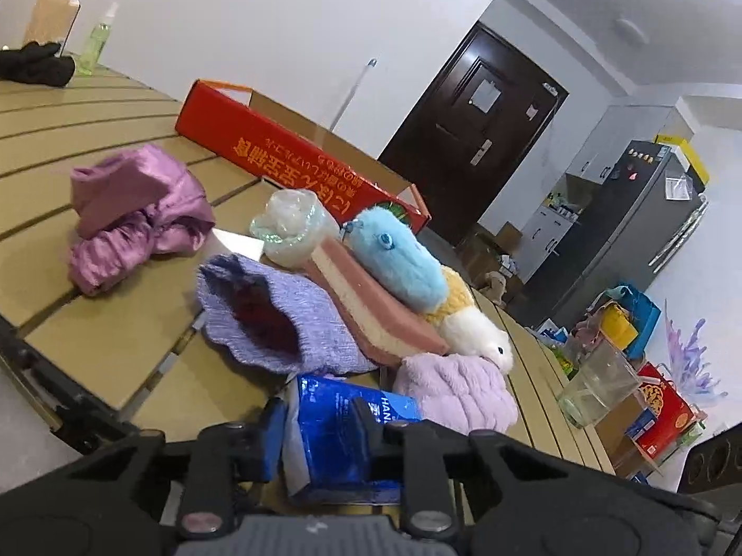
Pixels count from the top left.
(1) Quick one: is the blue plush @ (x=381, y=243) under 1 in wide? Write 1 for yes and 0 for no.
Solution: 0
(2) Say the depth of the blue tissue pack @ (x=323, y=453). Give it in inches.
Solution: It's roughly 5.5 in from the lens.
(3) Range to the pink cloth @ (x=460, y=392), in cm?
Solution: Approximately 22.5 cm.
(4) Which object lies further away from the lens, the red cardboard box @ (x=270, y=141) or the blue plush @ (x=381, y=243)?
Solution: Looks like the red cardboard box.
